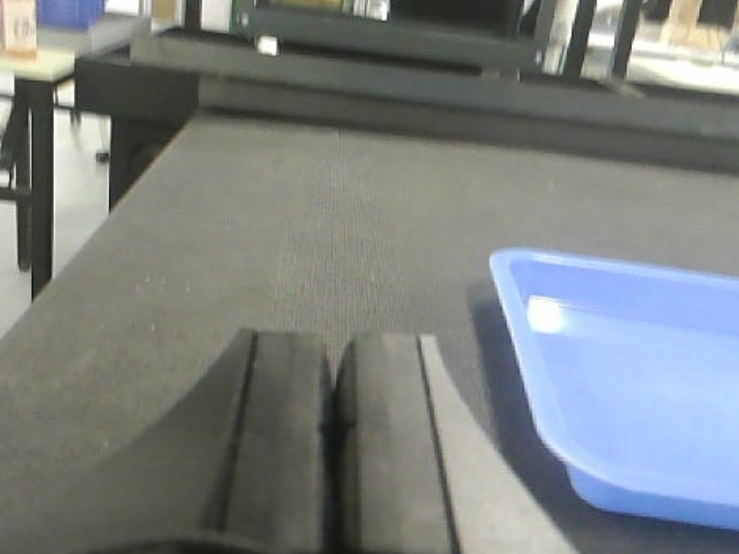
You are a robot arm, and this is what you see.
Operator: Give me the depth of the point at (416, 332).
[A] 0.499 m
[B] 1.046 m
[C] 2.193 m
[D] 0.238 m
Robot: A
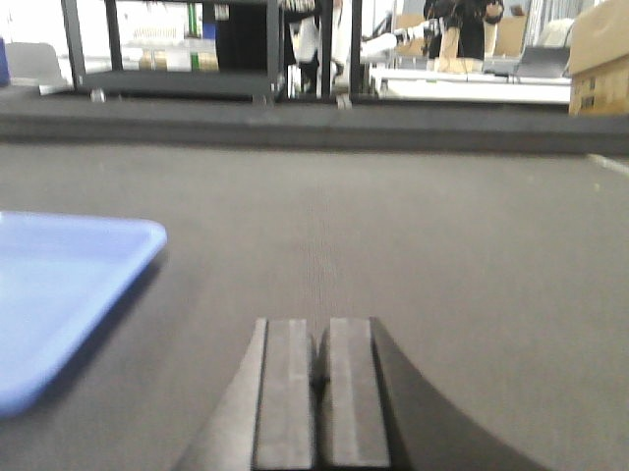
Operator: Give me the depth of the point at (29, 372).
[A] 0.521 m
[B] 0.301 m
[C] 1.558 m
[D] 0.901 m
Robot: B
